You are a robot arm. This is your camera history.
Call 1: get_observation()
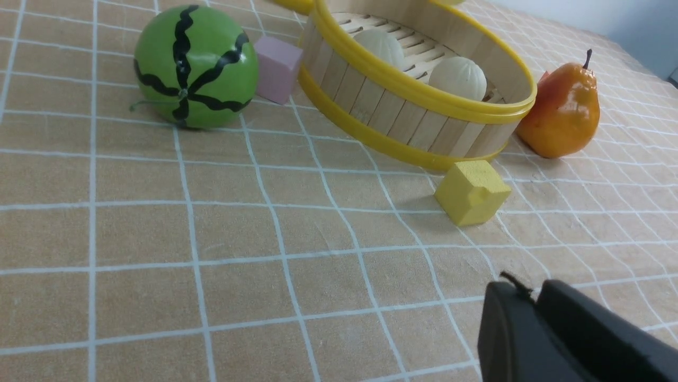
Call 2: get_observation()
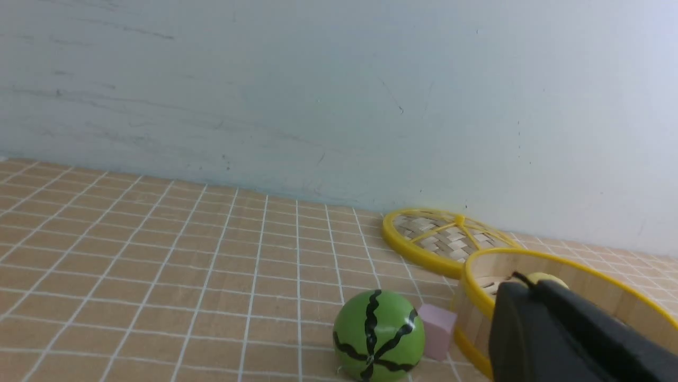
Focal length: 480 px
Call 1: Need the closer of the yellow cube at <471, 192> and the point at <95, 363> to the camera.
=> The point at <95, 363>.
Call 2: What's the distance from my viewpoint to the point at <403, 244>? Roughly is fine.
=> 0.62 meters.
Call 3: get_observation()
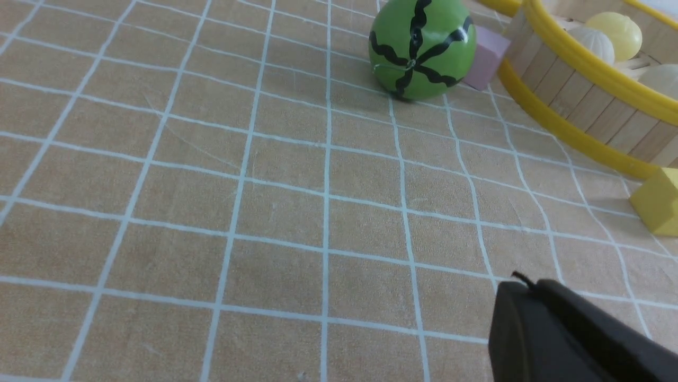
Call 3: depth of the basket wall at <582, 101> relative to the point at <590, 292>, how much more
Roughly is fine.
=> 0.09 meters.
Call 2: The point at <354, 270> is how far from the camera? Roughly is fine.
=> 0.56 meters.
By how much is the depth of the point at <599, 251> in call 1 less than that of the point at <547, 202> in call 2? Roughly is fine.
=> 0.35 meters.
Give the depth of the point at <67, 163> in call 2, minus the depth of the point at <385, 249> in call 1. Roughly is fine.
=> 0.34 meters.
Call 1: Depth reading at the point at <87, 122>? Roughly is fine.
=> 0.30 meters.
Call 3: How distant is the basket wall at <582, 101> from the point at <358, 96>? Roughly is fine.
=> 0.17 meters.
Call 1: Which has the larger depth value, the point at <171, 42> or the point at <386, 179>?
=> The point at <386, 179>.
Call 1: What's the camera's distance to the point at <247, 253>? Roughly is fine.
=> 0.27 meters.
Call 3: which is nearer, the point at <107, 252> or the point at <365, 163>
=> The point at <107, 252>.
